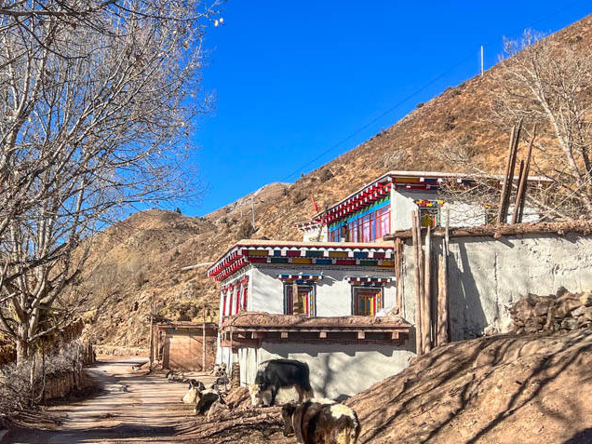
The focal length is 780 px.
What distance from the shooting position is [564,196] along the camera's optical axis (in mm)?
28308

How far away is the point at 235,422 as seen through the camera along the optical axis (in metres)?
18.9

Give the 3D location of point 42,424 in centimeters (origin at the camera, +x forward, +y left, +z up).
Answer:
(1939, 644, -517)

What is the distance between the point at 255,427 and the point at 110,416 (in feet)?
21.4

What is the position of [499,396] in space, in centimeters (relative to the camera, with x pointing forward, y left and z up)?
(1268, -313, -272)

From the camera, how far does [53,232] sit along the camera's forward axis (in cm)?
2263

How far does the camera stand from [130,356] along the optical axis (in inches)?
2465

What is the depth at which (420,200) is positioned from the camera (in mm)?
31073

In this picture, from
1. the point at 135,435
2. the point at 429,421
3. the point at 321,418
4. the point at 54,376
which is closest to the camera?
the point at 321,418

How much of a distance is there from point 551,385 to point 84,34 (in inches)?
409

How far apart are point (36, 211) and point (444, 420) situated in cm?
1056

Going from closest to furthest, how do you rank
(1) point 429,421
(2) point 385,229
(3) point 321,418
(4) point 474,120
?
1. (3) point 321,418
2. (1) point 429,421
3. (2) point 385,229
4. (4) point 474,120

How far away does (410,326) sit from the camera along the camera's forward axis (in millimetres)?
18619

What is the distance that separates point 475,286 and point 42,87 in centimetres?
1050

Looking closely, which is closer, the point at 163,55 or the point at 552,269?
the point at 163,55

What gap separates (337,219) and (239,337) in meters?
18.4

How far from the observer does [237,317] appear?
815 inches

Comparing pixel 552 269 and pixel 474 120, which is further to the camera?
pixel 474 120

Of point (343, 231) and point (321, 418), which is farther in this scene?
point (343, 231)

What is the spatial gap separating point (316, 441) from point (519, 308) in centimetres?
909

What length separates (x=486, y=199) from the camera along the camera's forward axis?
96.8 feet

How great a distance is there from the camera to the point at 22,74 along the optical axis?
15658mm

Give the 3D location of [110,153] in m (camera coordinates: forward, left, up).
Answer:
(15.48, 3.76, 1.39)
